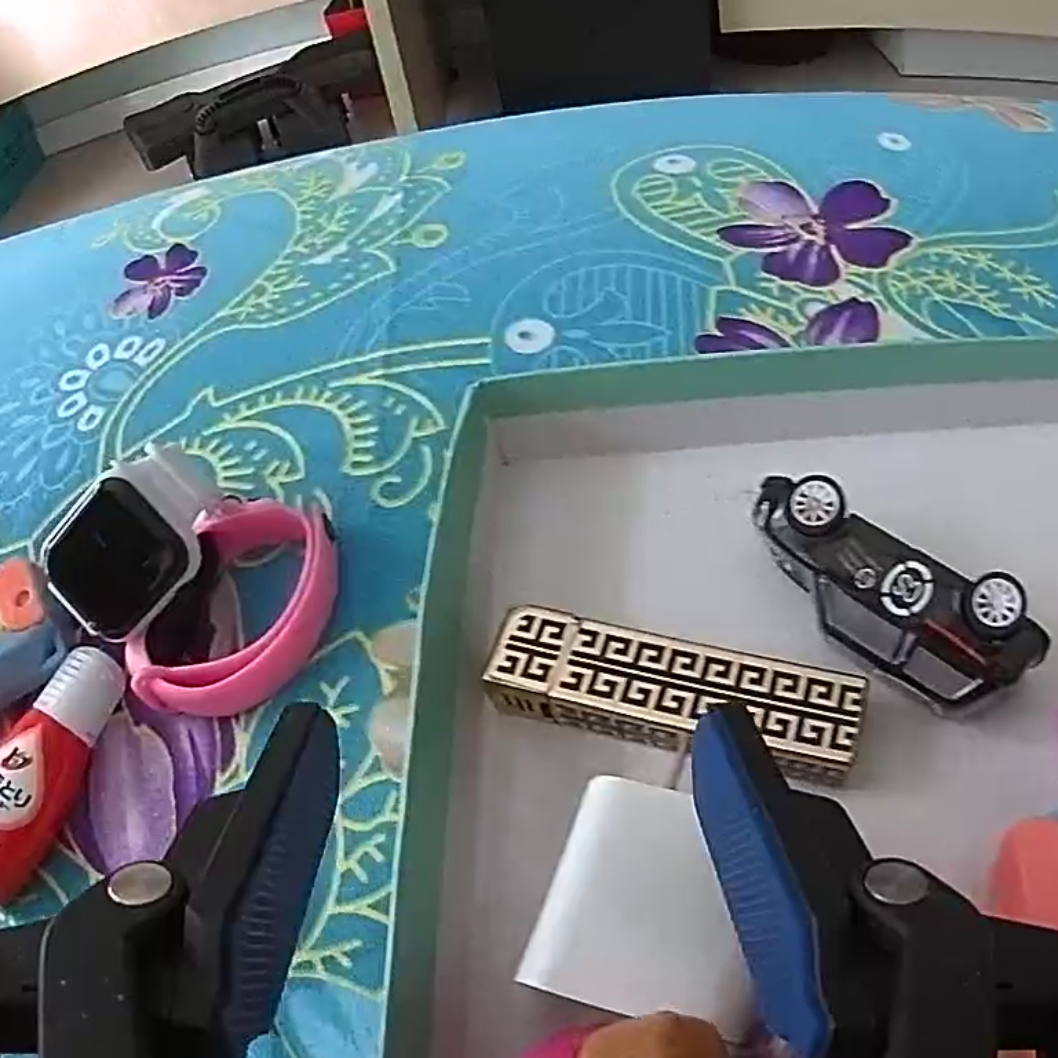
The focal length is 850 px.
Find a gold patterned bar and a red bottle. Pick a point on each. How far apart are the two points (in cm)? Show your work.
Gold patterned bar: pixel (616, 681), depth ≈ 16.9 cm
Red bottle: pixel (3, 824), depth ≈ 17.0 cm
Gap in the image plane ≈ 15.2 cm
Depth gap = 17.0 - 16.9 = 0.1 cm
Straight-line distance = √(gap in the image plane² + depth gap²) = √(15.2² + 0.1²) = 15.2 cm
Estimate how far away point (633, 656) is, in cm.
17.2
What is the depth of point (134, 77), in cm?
138.9
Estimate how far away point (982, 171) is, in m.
0.270
